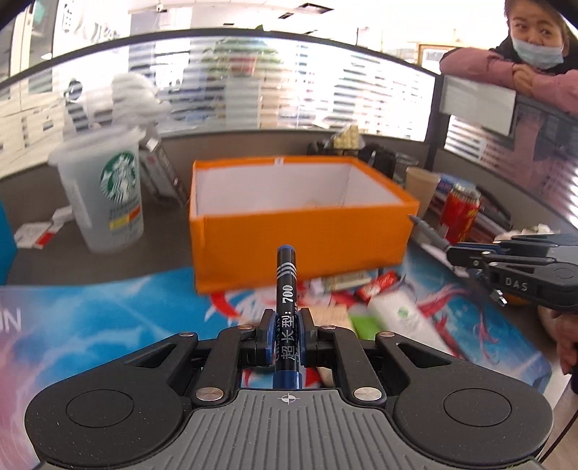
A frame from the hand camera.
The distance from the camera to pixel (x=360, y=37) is 413.0 cm.
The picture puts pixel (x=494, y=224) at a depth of 45.9 cm.
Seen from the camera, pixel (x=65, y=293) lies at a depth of 26.0 cm.
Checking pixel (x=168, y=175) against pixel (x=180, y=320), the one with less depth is pixel (x=180, y=320).
